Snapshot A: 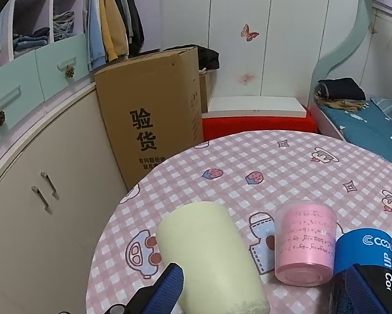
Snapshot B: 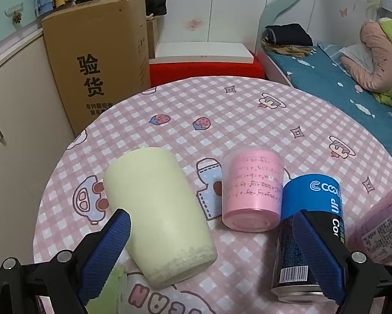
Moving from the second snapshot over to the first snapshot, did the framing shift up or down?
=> up
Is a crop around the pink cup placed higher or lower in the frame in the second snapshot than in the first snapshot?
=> higher
